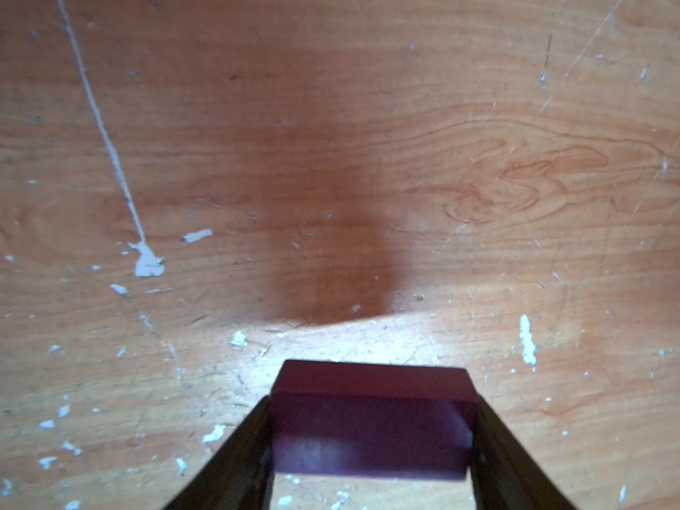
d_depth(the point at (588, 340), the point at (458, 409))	6 cm.
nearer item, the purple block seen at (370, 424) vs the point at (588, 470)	The purple block seen at (370, 424).
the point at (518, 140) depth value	11 cm.
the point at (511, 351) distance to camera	14 cm.
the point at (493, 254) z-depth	12 cm.
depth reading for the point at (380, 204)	12 cm.
